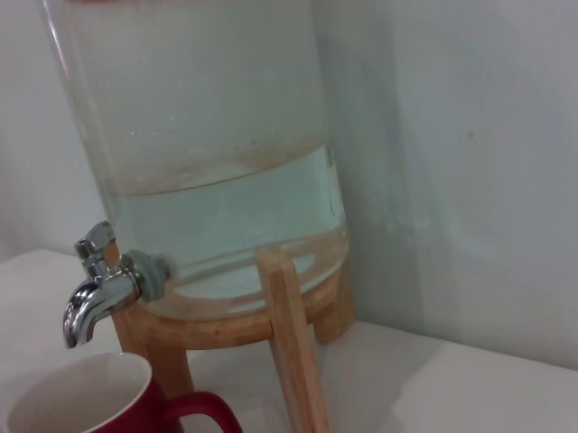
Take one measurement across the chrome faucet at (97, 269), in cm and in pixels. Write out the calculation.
True size ~ 4.4 cm
Endpoints: (80, 241), (121, 309)
Size in the image = sqrt((121 - 80)**2 + (309 - 241)**2) = 79 px
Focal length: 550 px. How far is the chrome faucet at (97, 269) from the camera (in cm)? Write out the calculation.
Distance from the camera = focal length * true size / size in the image = 550 * 4.4 / 79 = 30.6 cm
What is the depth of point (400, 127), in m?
0.40
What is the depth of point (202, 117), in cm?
29.2
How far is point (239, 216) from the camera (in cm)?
30.5
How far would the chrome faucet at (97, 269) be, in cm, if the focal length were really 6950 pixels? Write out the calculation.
Distance from the camera = focal length * true size / size in the image = 6950 * 4.4 / 79 = 387.1 cm
